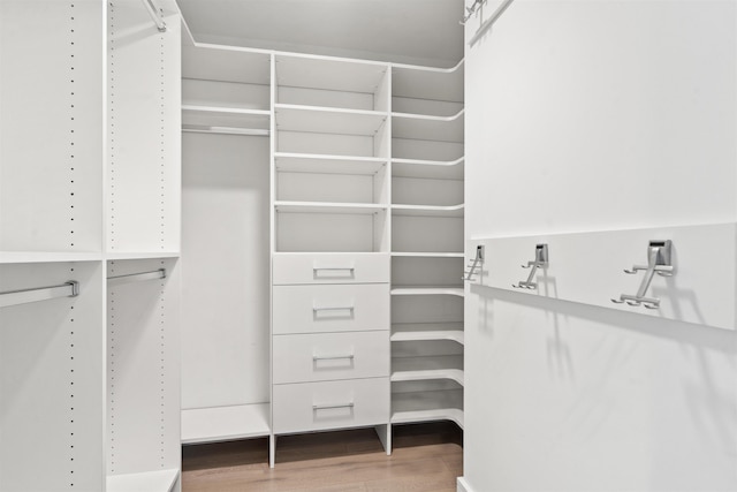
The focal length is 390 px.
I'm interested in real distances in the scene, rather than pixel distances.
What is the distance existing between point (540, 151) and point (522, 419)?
88 cm

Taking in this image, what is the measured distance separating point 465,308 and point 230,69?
1804 millimetres

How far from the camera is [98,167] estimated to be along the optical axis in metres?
0.92

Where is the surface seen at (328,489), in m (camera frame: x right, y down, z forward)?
(-0.19, 1.15, 1.84)

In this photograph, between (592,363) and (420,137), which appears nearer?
(592,363)

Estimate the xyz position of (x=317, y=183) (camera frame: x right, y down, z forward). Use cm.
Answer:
(-32, -39, 243)

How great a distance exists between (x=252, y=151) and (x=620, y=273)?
2.07 meters

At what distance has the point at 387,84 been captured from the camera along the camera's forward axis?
2129 millimetres

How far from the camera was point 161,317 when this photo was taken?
5.36 ft

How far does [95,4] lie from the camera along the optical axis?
0.91 m

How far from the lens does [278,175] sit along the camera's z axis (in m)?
2.38

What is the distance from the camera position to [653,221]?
2.70 feet

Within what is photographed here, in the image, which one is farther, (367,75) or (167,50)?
(367,75)

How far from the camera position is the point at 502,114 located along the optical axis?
143 cm

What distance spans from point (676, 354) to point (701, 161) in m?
0.38

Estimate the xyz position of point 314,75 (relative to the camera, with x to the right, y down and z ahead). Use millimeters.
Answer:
(-306, -974, 2217)

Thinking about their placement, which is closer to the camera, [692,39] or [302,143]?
[692,39]

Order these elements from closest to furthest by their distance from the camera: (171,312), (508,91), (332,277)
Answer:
(508,91) < (171,312) < (332,277)

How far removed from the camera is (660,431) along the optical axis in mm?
816

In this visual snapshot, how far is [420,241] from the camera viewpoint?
2574 millimetres

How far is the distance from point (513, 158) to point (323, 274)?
1105 millimetres

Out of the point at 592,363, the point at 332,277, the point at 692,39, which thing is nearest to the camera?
the point at 692,39

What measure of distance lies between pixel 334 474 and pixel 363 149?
1.85 m
